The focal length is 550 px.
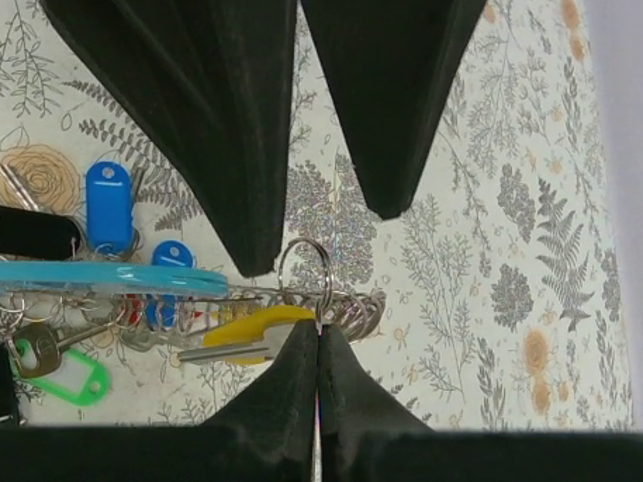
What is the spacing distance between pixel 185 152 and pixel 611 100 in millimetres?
658

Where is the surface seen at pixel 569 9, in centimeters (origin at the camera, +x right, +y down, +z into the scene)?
(27.6, -25.9, 62.1)

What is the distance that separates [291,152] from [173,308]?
130 millimetres

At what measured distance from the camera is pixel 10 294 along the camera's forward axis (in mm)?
247

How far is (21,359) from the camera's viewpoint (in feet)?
0.810

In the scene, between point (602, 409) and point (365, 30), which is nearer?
point (365, 30)

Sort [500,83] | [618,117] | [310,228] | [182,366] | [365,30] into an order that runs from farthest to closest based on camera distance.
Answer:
[618,117]
[500,83]
[310,228]
[182,366]
[365,30]

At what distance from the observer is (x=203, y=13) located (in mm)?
90

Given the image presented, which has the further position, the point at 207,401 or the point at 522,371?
the point at 522,371

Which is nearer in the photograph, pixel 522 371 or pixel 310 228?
pixel 310 228

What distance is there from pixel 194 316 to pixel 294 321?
162 millimetres

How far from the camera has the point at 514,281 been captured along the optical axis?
1.605 feet

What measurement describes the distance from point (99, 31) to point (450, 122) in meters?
0.381

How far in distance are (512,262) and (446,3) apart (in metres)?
0.405

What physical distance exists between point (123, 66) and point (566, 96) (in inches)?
22.44

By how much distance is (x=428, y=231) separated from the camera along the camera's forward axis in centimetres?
42.8

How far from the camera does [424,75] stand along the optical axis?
5.10 inches

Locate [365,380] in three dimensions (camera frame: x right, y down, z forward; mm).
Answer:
(8, 26, 100)

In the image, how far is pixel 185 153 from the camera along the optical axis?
4.82 inches

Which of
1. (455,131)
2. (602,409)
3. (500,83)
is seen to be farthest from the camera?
(602,409)

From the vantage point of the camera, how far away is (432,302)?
0.421 m

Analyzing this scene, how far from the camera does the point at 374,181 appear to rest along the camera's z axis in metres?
0.154

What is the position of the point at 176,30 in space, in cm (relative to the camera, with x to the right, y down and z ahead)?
(-2.6, -3.8, 10.1)
